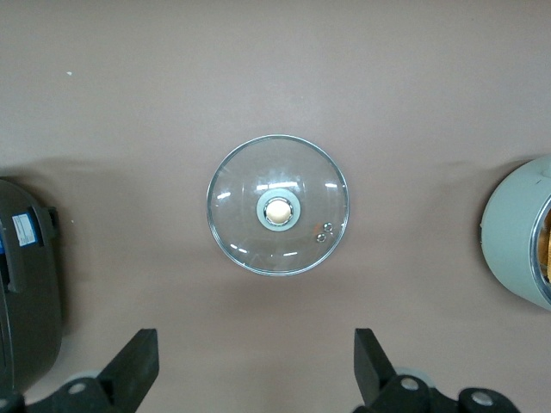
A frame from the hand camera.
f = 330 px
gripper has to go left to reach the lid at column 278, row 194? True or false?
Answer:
False.
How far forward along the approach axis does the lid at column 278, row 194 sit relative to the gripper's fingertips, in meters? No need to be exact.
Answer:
0.38
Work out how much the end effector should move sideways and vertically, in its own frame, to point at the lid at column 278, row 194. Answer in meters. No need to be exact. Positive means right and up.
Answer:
0.01, 0.06
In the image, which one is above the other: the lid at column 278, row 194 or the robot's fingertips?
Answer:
The lid at column 278, row 194.
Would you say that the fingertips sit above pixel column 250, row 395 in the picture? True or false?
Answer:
True.
